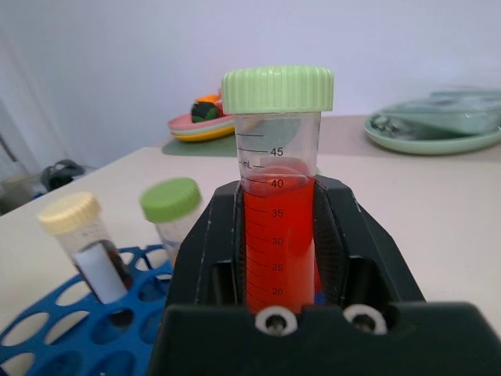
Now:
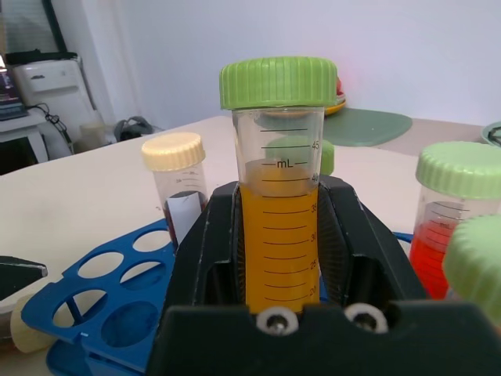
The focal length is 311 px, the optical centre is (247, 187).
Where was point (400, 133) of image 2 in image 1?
hidden
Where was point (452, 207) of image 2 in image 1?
hidden
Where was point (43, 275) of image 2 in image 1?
out of view
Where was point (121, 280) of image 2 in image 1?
[49, 338]
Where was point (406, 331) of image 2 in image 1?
on the gripper
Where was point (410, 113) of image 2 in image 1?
hidden
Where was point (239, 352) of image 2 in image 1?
on the gripper
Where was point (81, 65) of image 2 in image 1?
out of view
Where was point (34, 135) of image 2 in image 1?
out of view
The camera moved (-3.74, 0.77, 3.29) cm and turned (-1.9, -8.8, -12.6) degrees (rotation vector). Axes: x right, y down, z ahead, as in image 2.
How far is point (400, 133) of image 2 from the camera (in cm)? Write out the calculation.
In image 1: hidden, so can't triangulate
Estimated depth: about 50.1 cm
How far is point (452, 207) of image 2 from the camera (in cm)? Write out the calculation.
In image 1: hidden, so can't triangulate
Estimated depth: about 12.3 cm
